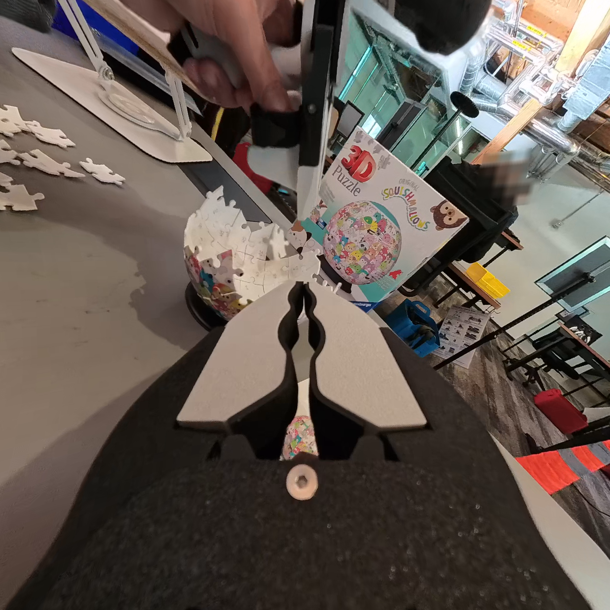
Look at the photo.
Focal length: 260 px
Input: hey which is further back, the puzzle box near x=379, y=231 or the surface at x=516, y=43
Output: The surface at x=516, y=43, it's more distant.
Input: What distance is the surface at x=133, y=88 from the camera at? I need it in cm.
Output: The surface at x=133, y=88 sits about 50.4 centimeters away.
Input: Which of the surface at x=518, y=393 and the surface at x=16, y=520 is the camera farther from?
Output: The surface at x=518, y=393 sits farther back.
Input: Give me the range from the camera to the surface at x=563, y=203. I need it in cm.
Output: Depth: 468.5 centimeters.
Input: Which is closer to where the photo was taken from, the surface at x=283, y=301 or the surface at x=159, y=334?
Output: The surface at x=283, y=301, I think.
